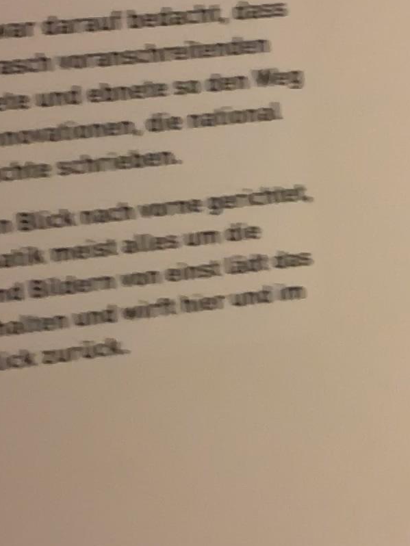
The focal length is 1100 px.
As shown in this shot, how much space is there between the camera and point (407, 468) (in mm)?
1128

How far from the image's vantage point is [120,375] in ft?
3.52

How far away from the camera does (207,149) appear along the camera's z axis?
1049 mm

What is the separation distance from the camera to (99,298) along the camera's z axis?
3.48 ft

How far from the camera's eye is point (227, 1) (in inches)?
40.5

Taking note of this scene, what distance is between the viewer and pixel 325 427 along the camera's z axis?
1.11m

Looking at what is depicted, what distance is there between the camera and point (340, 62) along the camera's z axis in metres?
1.05

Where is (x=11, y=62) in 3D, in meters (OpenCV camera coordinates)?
(-0.18, -0.19, 1.01)

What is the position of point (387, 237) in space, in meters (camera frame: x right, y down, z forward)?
(0.18, -0.04, 1.09)

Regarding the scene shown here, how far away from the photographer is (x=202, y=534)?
1.11 metres

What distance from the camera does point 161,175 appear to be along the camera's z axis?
105 centimetres
